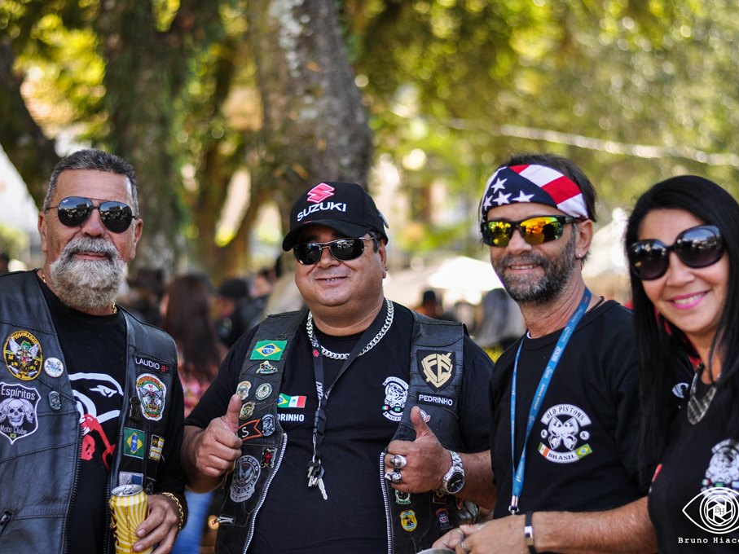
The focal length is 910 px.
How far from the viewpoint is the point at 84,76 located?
16.4 meters

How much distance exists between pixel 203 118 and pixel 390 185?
54.4ft

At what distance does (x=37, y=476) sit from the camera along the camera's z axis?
124 inches

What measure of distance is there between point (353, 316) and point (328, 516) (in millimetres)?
818

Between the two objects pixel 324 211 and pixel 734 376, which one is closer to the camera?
pixel 734 376

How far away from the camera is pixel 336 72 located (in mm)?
6497

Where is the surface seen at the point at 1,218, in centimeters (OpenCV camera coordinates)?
(-1570, -248, 3844)

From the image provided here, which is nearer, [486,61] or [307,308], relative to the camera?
[307,308]

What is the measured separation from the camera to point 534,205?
3116 millimetres

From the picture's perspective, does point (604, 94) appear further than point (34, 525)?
Yes

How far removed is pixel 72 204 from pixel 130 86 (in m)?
5.90

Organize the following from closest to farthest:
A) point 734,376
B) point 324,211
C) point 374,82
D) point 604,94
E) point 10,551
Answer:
point 734,376
point 10,551
point 324,211
point 374,82
point 604,94

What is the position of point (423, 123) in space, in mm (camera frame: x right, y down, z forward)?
(1171, -3347, 19840)

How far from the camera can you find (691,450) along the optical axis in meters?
2.46

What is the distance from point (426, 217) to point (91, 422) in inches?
1691

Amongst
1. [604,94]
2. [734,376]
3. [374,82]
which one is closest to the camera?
[734,376]

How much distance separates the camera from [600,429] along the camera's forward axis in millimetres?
2802

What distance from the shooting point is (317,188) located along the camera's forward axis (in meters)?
3.84

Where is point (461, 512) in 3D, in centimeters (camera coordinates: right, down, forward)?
(37, 95, 369)

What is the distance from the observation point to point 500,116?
18385mm

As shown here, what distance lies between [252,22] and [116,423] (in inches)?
164

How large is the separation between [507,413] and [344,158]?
3.65 meters

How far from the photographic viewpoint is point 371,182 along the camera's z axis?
8393 mm
